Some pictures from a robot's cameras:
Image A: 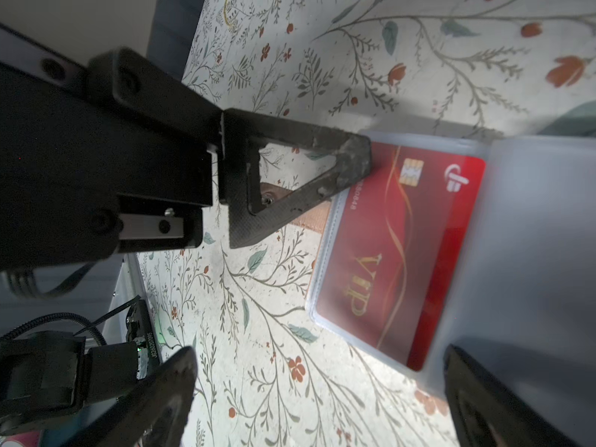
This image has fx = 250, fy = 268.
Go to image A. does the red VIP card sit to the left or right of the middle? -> Right.
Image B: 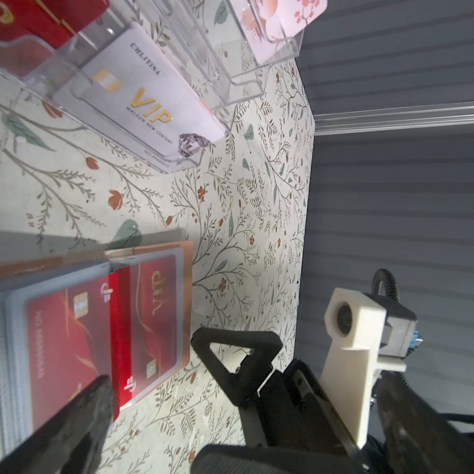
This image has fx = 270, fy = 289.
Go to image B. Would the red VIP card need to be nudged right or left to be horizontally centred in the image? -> Right.
